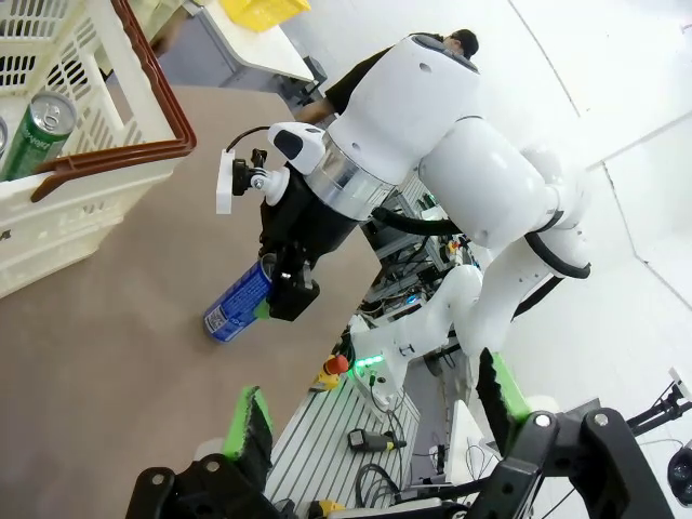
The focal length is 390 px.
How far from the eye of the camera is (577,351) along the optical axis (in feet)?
10.48

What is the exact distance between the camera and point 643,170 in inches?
125.31

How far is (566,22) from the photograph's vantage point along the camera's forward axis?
114.54 inches

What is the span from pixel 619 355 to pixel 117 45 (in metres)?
3.73

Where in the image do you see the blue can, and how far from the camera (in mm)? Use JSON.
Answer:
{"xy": [236, 303], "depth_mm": 457}

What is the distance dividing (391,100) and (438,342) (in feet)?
2.48

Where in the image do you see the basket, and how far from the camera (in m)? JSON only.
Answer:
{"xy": [108, 162], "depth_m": 0.216}

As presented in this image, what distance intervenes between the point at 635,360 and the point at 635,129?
230.6 cm

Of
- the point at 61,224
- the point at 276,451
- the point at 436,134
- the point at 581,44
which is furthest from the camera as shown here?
the point at 581,44

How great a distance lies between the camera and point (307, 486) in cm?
70.0

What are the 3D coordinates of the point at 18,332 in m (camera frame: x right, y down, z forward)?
(-0.311, 0.062, 0.273)

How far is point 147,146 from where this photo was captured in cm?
25.4

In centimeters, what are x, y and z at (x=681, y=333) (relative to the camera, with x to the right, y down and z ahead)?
(275.2, 55.3, 234.9)

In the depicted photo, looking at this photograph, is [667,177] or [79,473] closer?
[79,473]

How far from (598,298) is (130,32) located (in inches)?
171.38

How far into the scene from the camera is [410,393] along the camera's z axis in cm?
314.9

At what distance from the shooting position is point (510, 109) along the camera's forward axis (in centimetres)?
347.7

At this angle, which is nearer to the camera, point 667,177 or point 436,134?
point 436,134

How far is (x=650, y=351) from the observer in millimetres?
2521

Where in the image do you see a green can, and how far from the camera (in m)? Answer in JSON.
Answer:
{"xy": [32, 133], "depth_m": 0.235}
